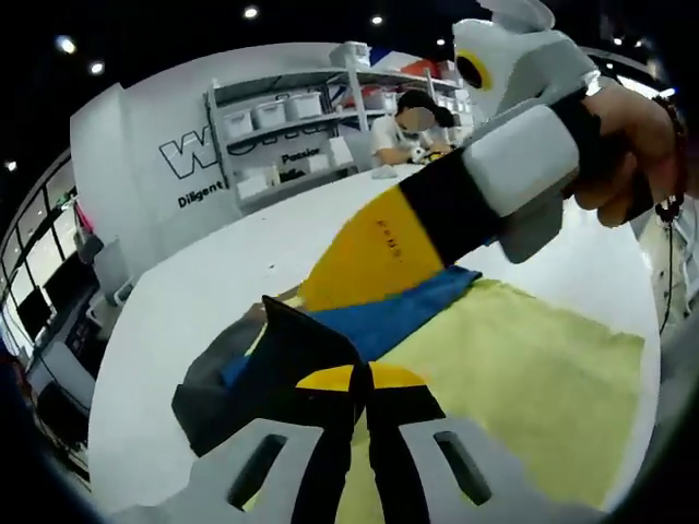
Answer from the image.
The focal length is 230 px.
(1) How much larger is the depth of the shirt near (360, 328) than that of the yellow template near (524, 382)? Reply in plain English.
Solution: Something like 10.2 cm.
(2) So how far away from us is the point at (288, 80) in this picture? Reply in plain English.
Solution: Roughly 182.6 cm.
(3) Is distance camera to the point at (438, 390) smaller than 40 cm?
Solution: yes
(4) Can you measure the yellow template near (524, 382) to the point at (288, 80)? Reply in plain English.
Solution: It comes to 276.8 cm.
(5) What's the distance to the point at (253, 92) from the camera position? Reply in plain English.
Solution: Roughly 181.7 cm.
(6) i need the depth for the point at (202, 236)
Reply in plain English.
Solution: Approximately 87.3 cm.
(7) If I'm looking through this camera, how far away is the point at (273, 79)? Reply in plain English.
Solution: 163.6 cm, roughly.
